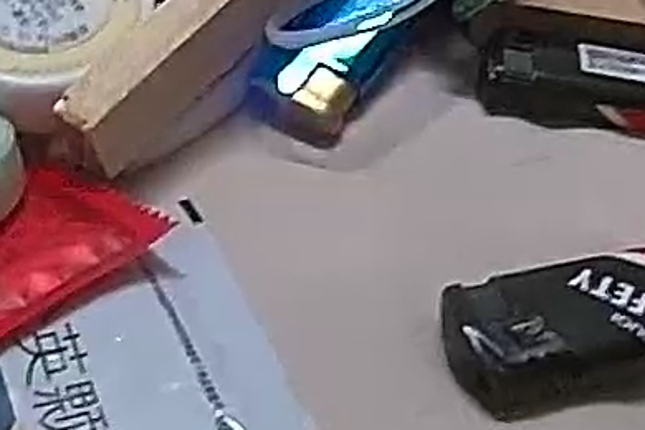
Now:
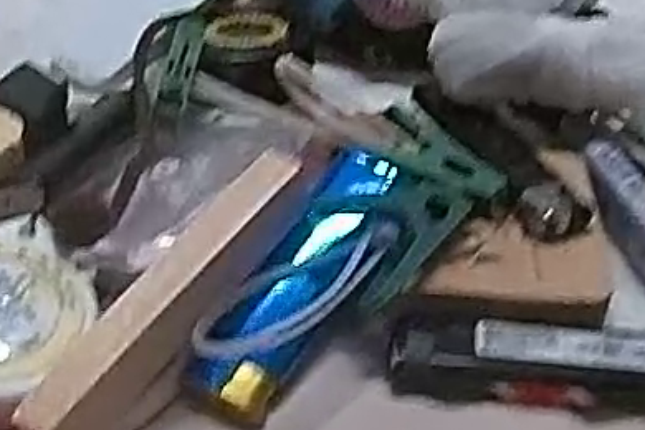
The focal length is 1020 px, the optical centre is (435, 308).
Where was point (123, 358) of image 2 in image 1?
[184, 46]
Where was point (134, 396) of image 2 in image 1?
[194, 97]
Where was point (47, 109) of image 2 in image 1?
out of view
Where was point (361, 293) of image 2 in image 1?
out of view
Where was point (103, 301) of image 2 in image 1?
out of view
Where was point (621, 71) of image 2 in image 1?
out of view
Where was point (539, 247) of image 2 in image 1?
out of view
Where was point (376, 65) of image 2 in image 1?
out of view
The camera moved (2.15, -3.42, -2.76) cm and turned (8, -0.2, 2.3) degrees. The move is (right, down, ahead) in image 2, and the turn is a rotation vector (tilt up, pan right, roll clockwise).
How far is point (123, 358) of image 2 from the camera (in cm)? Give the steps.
Same point in image 1: (184, 46)
Lens distortion: too large to triangulate
Estimated depth ≈ 22.5 cm
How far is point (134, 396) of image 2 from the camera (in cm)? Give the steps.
Same point in image 1: (194, 97)
Lens distortion: too large to triangulate
Estimated depth ≈ 23.4 cm
